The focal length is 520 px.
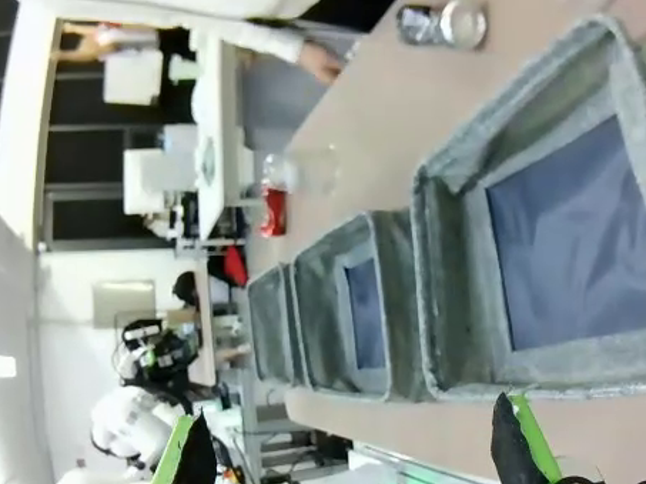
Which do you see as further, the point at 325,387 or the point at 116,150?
the point at 116,150

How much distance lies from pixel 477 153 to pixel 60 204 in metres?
5.905

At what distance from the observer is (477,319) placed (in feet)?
1.595

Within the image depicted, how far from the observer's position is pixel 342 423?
2.840 feet

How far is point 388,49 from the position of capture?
0.682 m

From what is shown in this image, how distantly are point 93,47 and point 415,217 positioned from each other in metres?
5.232

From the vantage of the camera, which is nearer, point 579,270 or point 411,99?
point 579,270

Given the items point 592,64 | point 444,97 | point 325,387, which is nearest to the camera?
point 592,64

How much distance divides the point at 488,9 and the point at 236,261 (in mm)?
5699

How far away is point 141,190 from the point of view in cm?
550.4

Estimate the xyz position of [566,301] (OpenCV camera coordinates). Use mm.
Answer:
(199, 46, 392)

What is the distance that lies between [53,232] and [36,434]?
224.4cm

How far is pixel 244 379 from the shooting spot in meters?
2.452

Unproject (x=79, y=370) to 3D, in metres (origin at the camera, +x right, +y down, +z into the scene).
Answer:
(-2.686, 1.365, 5.177)

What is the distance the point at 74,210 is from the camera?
550.2 cm

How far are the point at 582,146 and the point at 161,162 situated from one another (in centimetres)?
565.0

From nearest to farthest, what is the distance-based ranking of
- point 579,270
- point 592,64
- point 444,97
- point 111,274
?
point 592,64 < point 579,270 < point 444,97 < point 111,274

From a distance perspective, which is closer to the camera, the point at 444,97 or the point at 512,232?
the point at 512,232

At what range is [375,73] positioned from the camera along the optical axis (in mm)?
724

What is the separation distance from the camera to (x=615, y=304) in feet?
1.124

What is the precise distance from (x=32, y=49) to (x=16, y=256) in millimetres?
2406

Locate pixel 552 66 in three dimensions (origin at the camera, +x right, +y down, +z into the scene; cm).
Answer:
(15.4, -12.2, 31.8)

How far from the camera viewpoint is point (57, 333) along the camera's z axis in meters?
5.165
